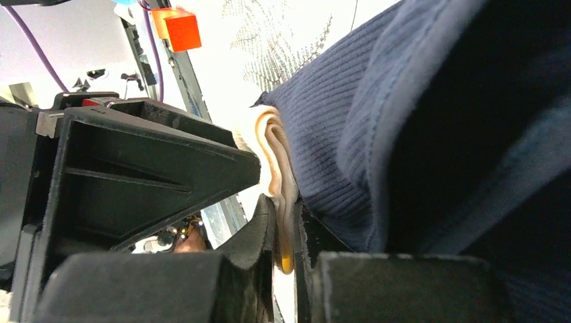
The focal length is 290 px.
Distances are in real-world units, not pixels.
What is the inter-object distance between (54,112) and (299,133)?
0.101 meters

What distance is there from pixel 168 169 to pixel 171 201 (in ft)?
0.051

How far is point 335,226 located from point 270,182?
0.126 ft

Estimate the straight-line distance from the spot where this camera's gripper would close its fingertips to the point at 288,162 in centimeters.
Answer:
2.8

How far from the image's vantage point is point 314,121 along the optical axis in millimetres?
99

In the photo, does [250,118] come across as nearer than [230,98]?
Yes

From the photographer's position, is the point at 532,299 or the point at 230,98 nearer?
the point at 532,299

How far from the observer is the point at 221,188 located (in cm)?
13.7

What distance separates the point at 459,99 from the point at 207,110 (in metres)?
0.286

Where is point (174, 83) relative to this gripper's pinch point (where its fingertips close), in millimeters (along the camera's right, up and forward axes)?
(-173, 142, 291)

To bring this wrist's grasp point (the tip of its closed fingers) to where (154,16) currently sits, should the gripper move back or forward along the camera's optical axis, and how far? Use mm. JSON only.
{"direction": "forward", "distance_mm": 123}

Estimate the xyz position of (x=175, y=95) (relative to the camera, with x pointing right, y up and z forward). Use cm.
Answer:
(-18.8, 11.5, 48.3)

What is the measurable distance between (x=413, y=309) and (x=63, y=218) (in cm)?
14.0

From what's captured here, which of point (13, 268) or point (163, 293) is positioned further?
point (13, 268)

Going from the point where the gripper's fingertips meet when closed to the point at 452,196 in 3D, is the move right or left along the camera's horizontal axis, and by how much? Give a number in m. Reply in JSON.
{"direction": "right", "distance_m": 0.039}

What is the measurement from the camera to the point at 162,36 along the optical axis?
27.5 cm

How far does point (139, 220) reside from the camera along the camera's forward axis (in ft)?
0.445

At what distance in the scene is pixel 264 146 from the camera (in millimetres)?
128

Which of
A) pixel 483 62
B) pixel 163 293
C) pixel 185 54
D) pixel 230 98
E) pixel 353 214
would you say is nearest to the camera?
pixel 163 293

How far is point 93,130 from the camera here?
117 mm

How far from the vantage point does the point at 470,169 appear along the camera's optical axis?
63mm

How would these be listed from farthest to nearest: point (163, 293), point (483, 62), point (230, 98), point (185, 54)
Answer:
point (185, 54), point (230, 98), point (483, 62), point (163, 293)

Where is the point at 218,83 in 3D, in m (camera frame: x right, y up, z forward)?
(-0.057, 0.066, 0.238)

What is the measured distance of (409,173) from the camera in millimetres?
69

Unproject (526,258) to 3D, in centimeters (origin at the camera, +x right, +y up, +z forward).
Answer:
(5.0, -1.9, 6.0)

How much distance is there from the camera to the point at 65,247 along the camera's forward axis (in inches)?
4.90

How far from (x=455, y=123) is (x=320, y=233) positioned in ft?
0.164
